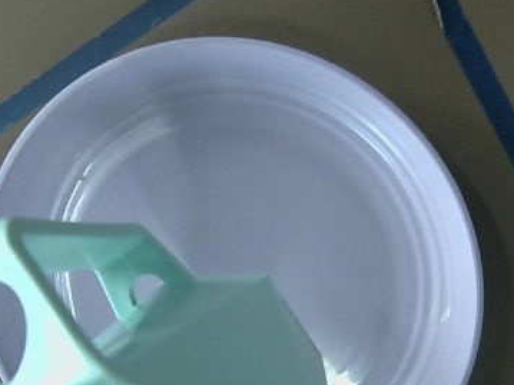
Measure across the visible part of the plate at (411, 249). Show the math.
Actual size ≈ 18.4 cm
Edges: (73, 83), (473, 358)
Apparent size = √((473 - 73)² + (358 - 83)²) = 485 px
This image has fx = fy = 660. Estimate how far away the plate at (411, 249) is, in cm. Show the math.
Depth = focal length × actual size / apparent size = 660 × 18.4 / 485 = 25.0 cm
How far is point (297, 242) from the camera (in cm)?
26.7
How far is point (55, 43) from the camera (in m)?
0.266
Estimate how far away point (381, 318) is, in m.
0.269
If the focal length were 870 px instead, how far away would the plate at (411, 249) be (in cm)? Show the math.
Depth = focal length × actual size / apparent size = 870 × 18.4 / 485 = 33.0 cm
